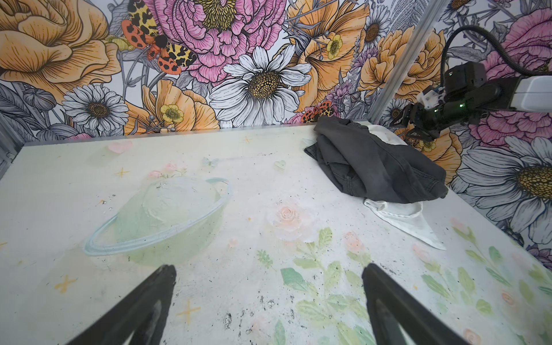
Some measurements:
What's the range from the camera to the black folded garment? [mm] 540
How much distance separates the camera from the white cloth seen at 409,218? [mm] 499
